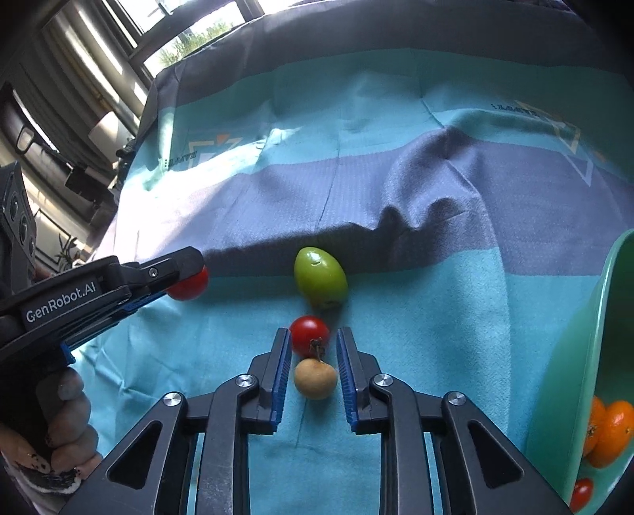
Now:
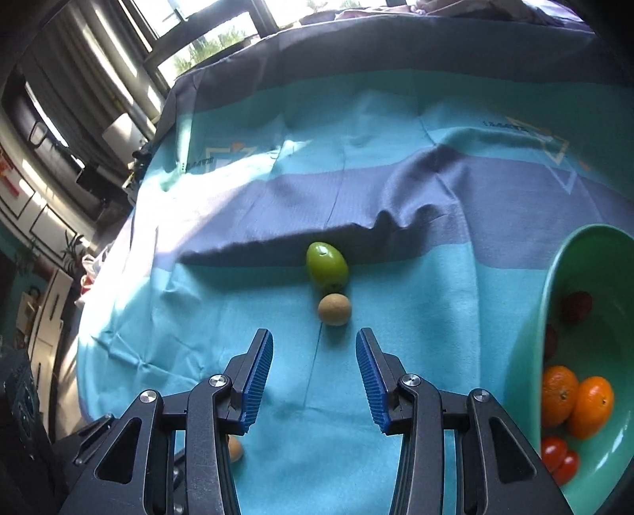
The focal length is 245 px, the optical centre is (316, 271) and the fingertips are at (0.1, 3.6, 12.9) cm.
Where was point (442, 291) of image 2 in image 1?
[465, 312]
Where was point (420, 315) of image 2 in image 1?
[437, 340]
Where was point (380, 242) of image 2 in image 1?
[386, 248]
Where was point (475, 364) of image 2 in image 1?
[504, 406]
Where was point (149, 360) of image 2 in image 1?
[130, 384]
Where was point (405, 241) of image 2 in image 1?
[416, 246]
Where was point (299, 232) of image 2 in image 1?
[286, 235]
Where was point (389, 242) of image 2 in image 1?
[397, 248]
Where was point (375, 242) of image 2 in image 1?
[379, 247]
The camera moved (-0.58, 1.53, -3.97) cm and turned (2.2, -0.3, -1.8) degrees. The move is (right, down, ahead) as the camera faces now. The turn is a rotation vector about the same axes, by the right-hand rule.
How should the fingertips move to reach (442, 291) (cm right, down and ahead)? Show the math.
Match in image 1: (465, 312)
Lens distortion: too large to triangulate
Depth ≈ 15.2 cm
Right of the camera ≈ 8.7 cm
Down from the camera ≈ 1.3 cm
From the fingertips = (right, down, depth) − fingertips = (8.7, 1.3, 15.2) − (0.1, 3.6, 12.9) = (8.6, -2.3, 2.3) cm
Between the fingers? no
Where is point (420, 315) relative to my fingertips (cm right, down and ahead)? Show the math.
Match in image 1: (437, 340)
Lens distortion: too large to triangulate
Depth ≈ 16.7 cm
Right of the camera ≈ 7.7 cm
Down from the camera ≈ 3.2 cm
From the fingertips = (right, down, depth) − fingertips = (7.7, 3.2, 16.7) − (0.1, 3.6, 12.9) = (7.6, -0.4, 3.8) cm
Between the fingers? no
